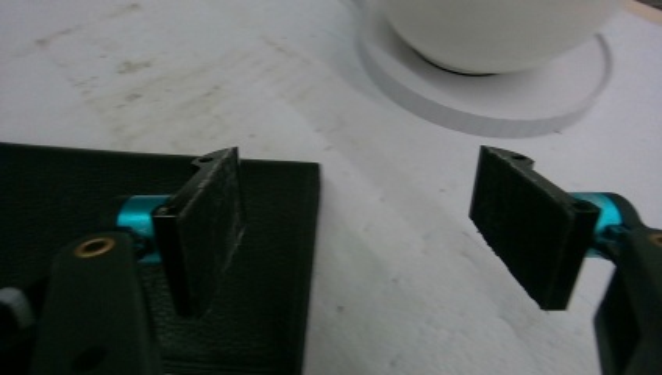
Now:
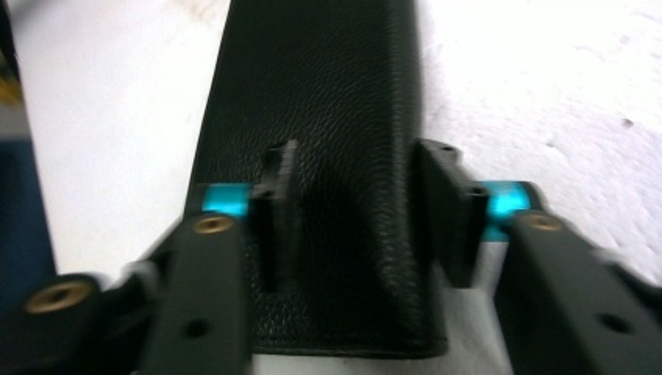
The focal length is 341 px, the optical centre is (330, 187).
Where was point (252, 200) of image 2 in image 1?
on the gripper
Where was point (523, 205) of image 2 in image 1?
on the gripper
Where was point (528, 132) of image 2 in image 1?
out of view
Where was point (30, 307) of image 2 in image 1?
on the gripper
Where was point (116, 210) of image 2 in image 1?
out of view
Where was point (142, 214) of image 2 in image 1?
out of view
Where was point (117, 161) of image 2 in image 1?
out of view
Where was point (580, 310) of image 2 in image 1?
on the gripper
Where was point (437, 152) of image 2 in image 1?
out of view
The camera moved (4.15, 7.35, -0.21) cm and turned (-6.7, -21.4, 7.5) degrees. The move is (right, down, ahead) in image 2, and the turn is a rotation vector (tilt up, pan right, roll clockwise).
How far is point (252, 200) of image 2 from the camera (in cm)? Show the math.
In image 1: it moves with the camera, so can't triangulate
Depth by eye ~ 8.1 cm
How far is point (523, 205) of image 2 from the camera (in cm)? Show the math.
In image 1: it moves with the camera, so can't triangulate
Depth by eye ~ 7.8 cm
